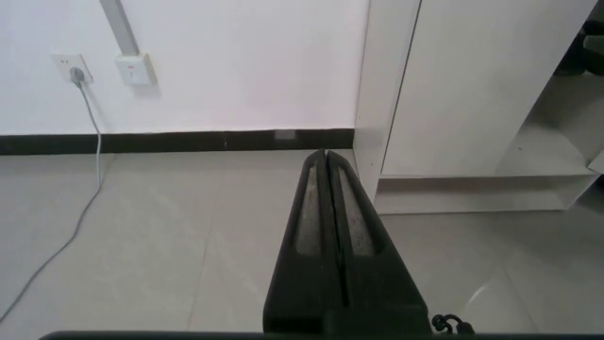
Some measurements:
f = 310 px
1. For the point at 500,261 and the point at 480,113, whose distance to the camera is larger?
point at 500,261
2. For the point at 517,307 and the point at 109,233, whose distance to the camera is larger?
point at 109,233
3. For the point at 372,23 and the point at 404,227, whose distance to the camera is larger?
point at 404,227
4. How far away does the point at 559,311 sit from the point where this was shot, in centimetres? Number only.
55.0
5. Give an estimate of the distance between the point at 404,227 and the point at 500,261. (in centimetres) Number only.
19.5
